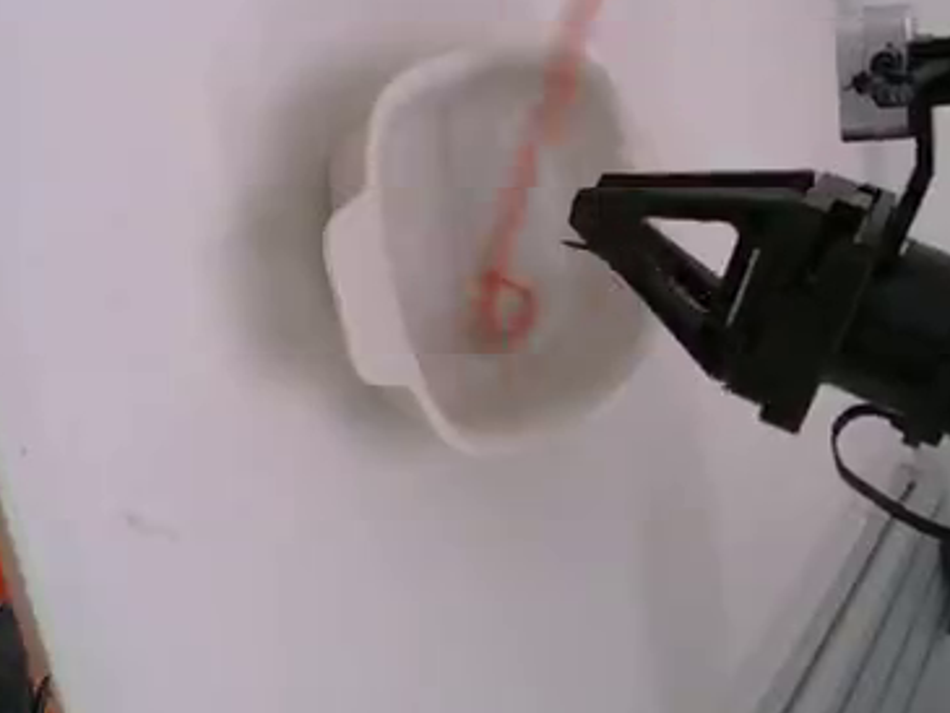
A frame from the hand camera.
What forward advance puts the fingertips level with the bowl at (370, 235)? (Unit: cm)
~22 cm

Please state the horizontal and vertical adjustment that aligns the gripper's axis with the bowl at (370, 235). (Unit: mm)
49 mm to the left, 56 mm down

